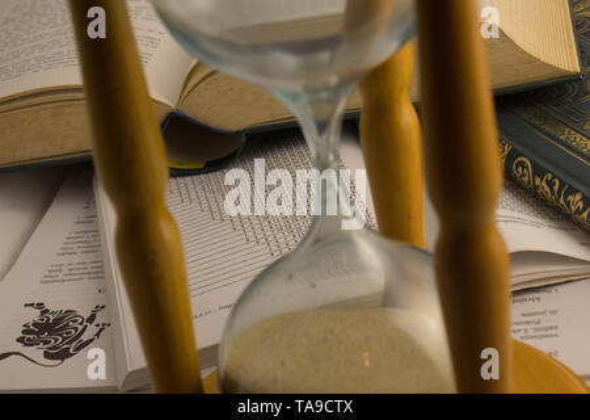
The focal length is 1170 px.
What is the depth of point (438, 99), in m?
0.234
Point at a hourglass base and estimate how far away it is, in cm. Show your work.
Position in the image: (526, 374)
Endpoints: (203, 379), (581, 379)
Size in pixels = 581 - 203 = 378 px
Real size ≈ 9.7 cm
Depth = focal length · real size / size in pixels = 1170 · 9.7 / 378 = 30.0 cm
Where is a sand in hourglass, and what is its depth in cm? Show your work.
Position in the image: (341, 353)
Endpoints: (228, 356), (446, 351)
Size in pixels = √((446 - 228)² + (356 - 351)²) = 218 px
Real size ≈ 5.2 cm
Depth = focal length · real size / size in pixels = 1170 · 5.2 / 218 = 27.9 cm
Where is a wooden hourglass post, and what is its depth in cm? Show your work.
Position in the image: (393, 148)
Endpoints: (388, 59), (401, 240)
Size in pixels = √((401 - 388)² + (240 - 59)²) = 181 px
Real size ≈ 4.8 cm
Depth = focal length · real size / size in pixels = 1170 · 4.8 / 181 = 31.0 cm
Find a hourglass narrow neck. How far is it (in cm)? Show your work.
Position in the image: (325, 156)
Endpoints: (317, 91), (334, 232)
Size in pixels = √((334 - 317)² + (232 - 91)²) = 142 px
Real size ≈ 3.3 cm
Depth = focal length · real size / size in pixels = 1170 · 3.3 / 142 = 27.2 cm
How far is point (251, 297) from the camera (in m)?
0.287
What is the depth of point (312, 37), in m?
0.237
